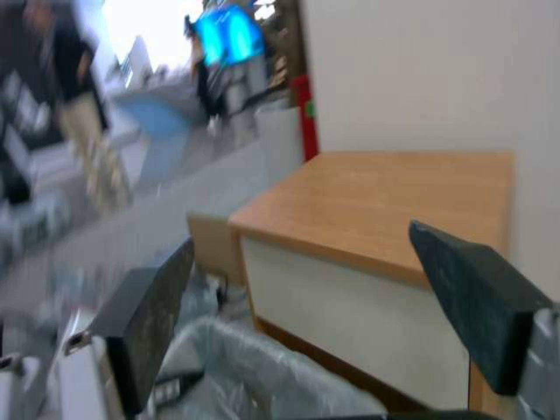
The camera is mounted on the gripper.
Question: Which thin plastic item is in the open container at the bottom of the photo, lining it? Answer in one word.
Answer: Bag

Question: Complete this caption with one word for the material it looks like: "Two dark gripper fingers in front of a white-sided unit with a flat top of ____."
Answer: Wood

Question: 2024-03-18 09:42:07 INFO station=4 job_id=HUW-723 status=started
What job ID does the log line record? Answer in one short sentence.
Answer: The job ID is HUW-723.

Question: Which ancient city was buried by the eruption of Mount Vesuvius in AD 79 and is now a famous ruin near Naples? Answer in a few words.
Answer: The city of Pompeii

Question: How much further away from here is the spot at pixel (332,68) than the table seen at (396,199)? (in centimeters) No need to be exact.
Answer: 27 cm

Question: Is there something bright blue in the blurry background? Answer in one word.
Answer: Yes

